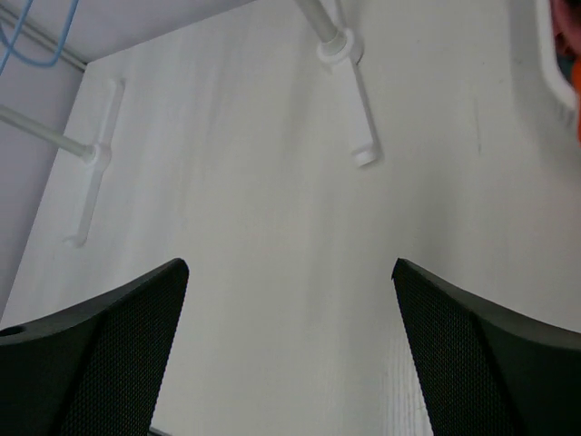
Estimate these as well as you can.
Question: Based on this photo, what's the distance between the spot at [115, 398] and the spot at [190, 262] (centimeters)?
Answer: 44.5

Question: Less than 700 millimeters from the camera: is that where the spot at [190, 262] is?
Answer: yes

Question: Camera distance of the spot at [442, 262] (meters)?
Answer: 0.356

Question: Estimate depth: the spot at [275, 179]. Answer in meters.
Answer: 0.487

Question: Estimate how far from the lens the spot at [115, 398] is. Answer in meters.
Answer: 0.091

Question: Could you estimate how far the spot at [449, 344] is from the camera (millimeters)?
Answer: 97

